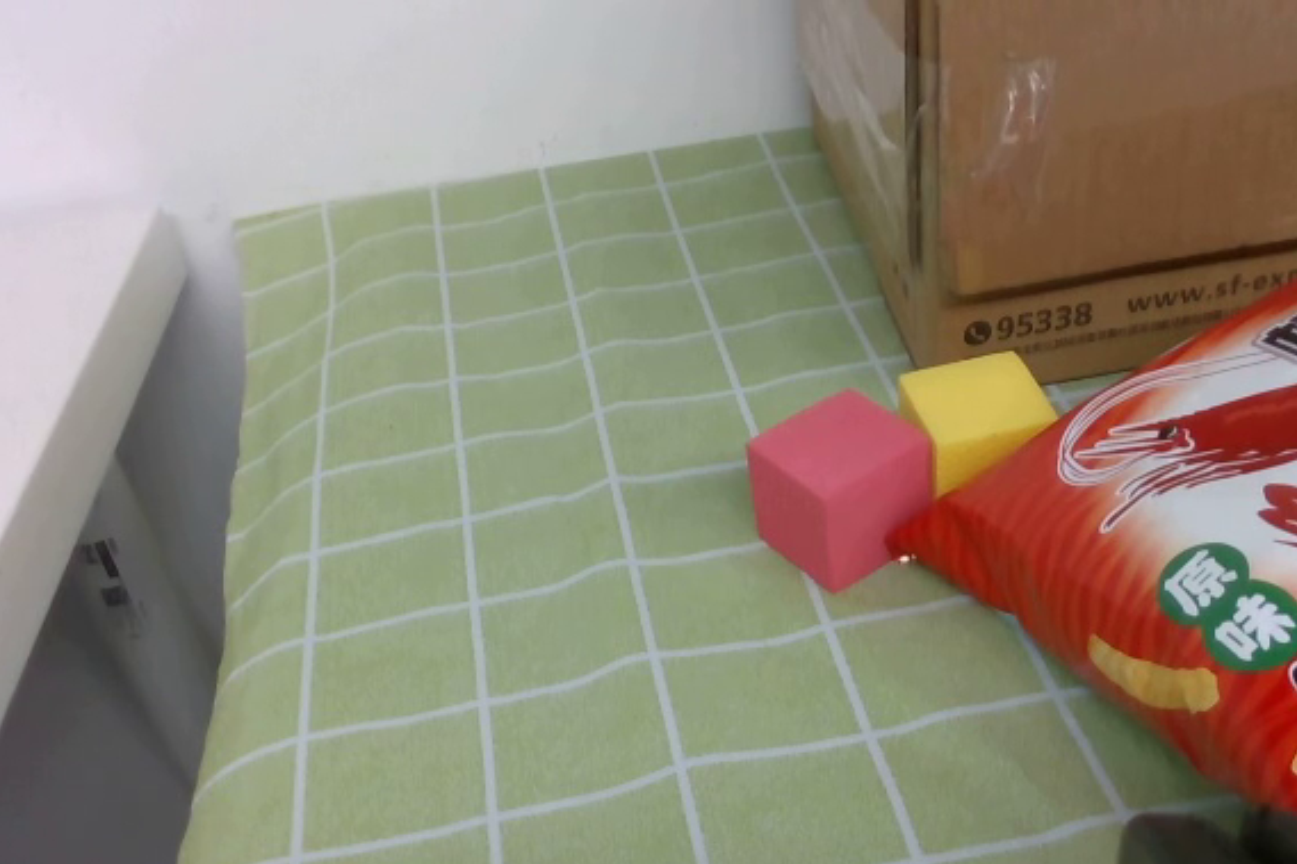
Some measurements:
(1) Say which is more distant from the camera: the pink cube seen at (835, 479) or the red bag seen at (1234, 525). Answer in a sentence.
Solution: Out of the pink cube seen at (835, 479) and the red bag seen at (1234, 525), the one further from the camera is the pink cube.
(2) need width of the yellow cube seen at (976, 416)
Answer in a sentence.
Solution: To grasp the yellow cube seen at (976, 416), the gripper must open about 3.6 centimeters.
(3) Where along the depth axis is the yellow cube seen at (976, 416), counting from the camera? Answer in a sentence.
Solution: From where the picture was taken, the yellow cube seen at (976, 416) is about 38.8 centimeters away.
